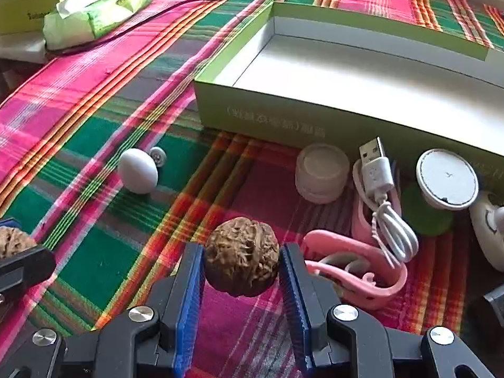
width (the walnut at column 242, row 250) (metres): 0.025
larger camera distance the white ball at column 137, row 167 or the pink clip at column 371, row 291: white ball
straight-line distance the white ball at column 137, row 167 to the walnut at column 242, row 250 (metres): 0.085
